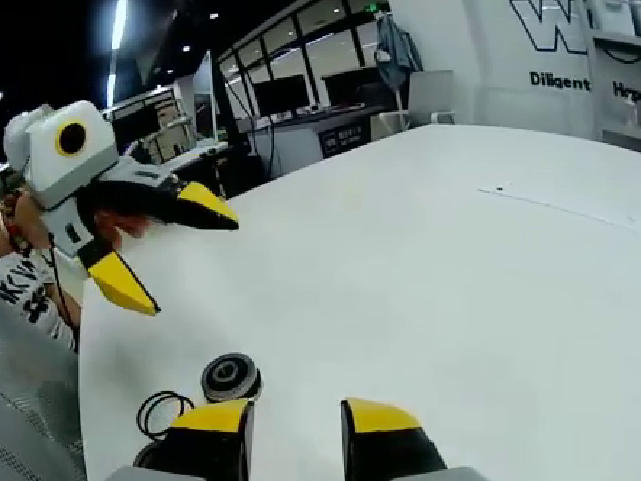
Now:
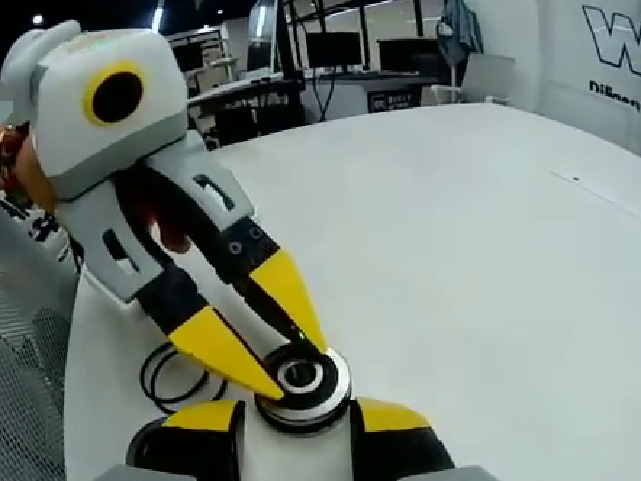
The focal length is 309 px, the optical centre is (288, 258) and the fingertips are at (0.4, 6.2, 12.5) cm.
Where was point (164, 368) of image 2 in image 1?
[155, 412]
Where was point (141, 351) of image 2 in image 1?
[138, 398]
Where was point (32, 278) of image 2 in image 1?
[36, 356]
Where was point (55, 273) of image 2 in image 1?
[52, 349]
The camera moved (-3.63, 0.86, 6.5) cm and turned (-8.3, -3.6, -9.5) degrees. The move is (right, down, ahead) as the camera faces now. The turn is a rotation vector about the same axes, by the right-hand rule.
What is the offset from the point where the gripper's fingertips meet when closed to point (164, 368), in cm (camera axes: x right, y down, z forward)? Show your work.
Same point in image 1: (155, 412)
Lens distortion: too large to triangulate
Depth by eye ~ 15.6 cm
Right of the camera ~ -7.0 cm
Down from the camera ~ 6.3 cm
From the fingertips = (right, down, depth) - fingertips = (-7.0, 6.3, 15.6) - (0.4, 6.2, 12.5) = (-7.4, 0.1, 3.1) cm
Is that point where the fingertips would close? no
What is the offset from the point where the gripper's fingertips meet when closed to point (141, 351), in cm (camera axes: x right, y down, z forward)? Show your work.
Same point in image 1: (138, 398)
Lens distortion: too large to triangulate
Depth by eye ~ 16.8 cm
Right of the camera ~ -9.1 cm
Down from the camera ~ 5.7 cm
From the fingertips = (right, down, depth) - fingertips = (-9.1, 5.7, 16.8) - (0.4, 6.2, 12.5) = (-9.5, -0.5, 4.3) cm
Is that point where the fingertips would close? no
